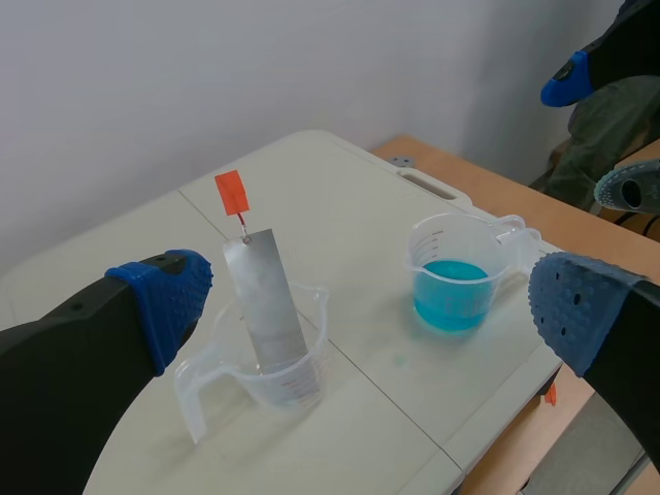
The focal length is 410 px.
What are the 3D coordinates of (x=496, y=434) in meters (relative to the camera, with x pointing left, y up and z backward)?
(-0.134, -0.147, -0.330)

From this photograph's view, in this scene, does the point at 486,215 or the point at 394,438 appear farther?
the point at 486,215

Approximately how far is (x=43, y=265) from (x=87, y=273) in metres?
0.076

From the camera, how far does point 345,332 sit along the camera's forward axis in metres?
0.415

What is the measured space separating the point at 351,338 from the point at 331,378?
48mm

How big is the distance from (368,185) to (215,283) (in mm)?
264

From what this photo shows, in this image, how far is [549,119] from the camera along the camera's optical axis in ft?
5.774

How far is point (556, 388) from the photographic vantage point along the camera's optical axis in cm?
58.5

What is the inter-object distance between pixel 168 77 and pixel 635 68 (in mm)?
673

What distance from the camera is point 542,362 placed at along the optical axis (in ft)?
1.211

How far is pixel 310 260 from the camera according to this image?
497 mm

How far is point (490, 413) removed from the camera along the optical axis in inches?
13.44

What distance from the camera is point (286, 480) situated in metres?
0.319

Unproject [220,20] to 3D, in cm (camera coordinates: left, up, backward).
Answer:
(19.5, 40.7, -69.2)

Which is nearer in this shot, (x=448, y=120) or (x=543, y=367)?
(x=543, y=367)

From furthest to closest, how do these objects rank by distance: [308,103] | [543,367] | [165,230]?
[308,103]
[165,230]
[543,367]

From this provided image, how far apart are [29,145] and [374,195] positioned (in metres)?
0.526

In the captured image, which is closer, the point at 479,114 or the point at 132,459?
the point at 132,459

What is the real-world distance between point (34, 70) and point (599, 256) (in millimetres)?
981

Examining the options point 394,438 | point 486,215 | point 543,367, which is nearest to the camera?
point 394,438

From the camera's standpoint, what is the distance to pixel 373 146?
1107 mm

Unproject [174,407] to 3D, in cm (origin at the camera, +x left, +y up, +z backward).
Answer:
(14.7, -14.1, -37.3)

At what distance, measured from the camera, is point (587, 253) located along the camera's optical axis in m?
0.767
